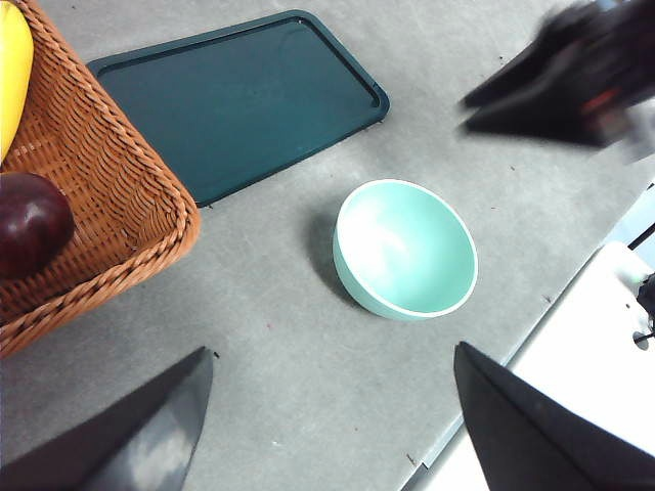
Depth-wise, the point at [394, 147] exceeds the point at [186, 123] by 8.0 cm.
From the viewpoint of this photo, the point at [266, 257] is 37.6 cm away.
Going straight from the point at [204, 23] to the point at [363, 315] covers 33.7 cm.
